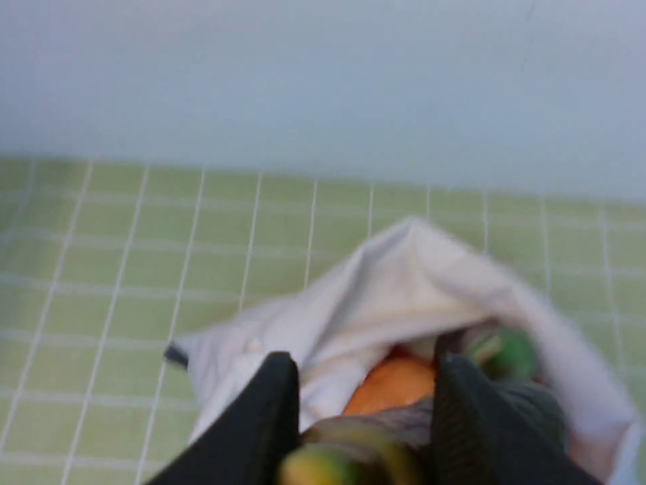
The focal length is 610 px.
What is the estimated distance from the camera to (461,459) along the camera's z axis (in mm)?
92

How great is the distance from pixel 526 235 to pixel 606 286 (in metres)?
0.074

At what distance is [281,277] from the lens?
19.30 inches

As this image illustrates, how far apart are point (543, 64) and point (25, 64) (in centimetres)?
36.6

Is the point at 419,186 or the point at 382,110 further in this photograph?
the point at 419,186

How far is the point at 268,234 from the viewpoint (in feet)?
1.687

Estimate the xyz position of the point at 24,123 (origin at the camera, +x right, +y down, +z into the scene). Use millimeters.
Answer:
(-245, -98, 517)

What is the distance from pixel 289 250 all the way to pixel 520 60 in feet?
0.753

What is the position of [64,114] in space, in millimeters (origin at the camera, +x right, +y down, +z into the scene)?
(-207, -102, 504)

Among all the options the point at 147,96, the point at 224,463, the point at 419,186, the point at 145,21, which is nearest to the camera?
the point at 224,463

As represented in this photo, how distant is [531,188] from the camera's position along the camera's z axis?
1.686 feet

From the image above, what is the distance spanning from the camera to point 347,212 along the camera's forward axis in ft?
1.724

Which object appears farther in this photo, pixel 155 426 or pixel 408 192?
pixel 408 192

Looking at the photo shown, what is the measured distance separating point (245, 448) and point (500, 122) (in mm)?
410

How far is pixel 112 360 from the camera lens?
460 millimetres

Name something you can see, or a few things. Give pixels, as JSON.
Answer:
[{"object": "eggplant", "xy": [396, 428]}, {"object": "open cloth bag", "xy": [392, 289]}]

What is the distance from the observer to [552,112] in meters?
0.434

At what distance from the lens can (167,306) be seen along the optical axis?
481 mm
